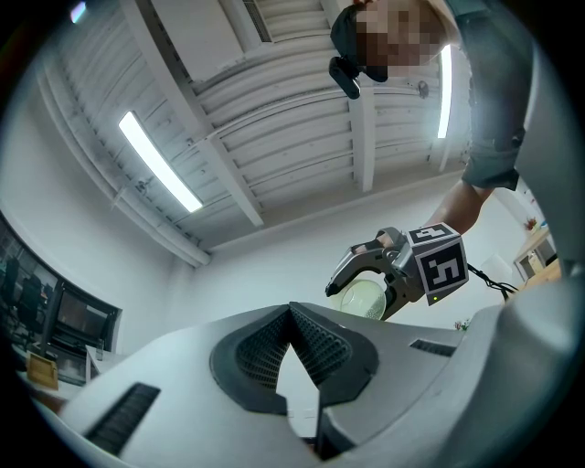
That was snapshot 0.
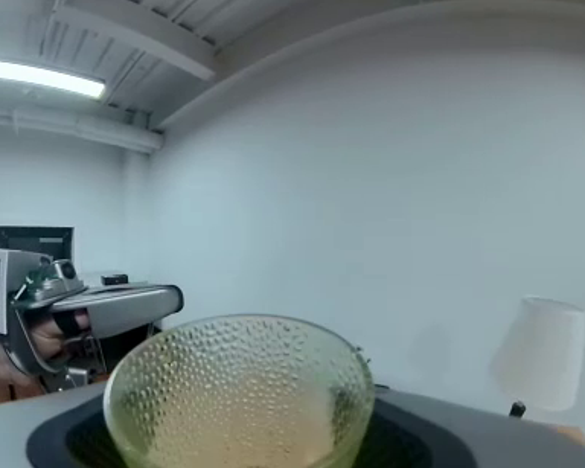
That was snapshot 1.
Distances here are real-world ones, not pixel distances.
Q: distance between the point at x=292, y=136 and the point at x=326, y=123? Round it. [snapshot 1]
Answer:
0.2 m
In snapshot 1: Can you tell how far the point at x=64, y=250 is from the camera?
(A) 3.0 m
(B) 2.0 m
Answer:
B
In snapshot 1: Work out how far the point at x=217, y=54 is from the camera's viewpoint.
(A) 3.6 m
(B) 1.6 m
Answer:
B
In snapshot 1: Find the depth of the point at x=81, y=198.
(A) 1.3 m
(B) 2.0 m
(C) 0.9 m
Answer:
B
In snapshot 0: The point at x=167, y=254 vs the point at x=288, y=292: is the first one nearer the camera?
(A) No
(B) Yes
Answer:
A
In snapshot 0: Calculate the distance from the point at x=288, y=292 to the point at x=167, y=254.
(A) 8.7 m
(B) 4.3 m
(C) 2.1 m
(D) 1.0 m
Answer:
C
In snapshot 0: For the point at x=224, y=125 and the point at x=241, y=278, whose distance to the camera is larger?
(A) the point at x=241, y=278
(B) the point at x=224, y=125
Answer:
A
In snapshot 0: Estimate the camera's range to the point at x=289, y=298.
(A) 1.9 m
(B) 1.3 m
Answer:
B
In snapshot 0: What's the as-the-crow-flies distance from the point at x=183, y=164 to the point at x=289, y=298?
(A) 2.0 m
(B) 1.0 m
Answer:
A
